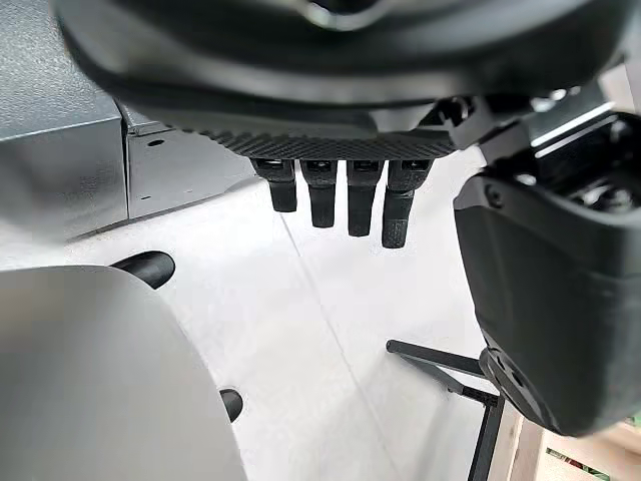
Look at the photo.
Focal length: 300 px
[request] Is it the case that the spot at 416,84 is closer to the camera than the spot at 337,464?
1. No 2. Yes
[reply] 2.
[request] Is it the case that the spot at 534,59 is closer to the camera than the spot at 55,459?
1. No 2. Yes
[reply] 2.
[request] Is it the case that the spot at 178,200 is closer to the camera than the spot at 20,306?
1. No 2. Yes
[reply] 1.
